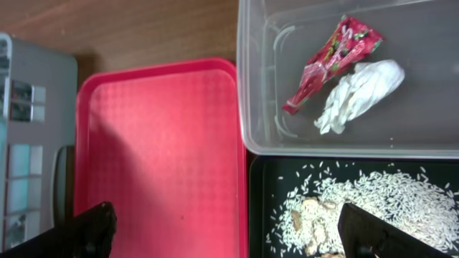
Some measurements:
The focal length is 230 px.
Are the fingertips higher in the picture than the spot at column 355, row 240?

yes

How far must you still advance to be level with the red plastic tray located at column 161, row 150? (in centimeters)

around 23.9 cm

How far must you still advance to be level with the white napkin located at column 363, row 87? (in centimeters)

around 17.3 cm

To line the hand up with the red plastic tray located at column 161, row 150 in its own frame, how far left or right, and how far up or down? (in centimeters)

left by 10.3 cm, then down by 10.9 cm

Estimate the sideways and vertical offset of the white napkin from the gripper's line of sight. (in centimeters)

right by 14.5 cm, then up by 0.9 cm

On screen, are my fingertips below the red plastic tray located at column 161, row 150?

yes

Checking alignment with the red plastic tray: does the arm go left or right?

left

